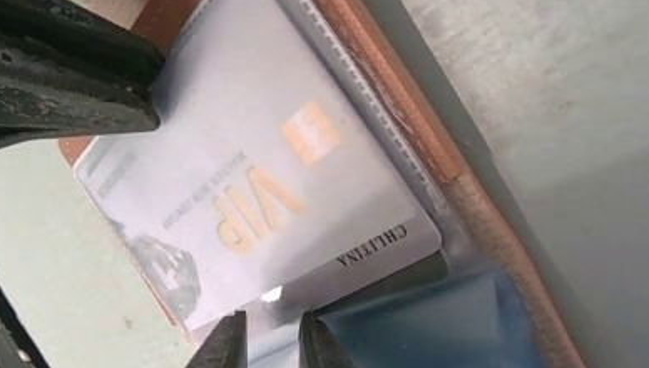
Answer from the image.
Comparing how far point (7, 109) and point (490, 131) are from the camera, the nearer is point (490, 131).
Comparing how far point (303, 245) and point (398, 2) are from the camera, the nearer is point (398, 2).
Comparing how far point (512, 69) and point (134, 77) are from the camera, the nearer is point (512, 69).
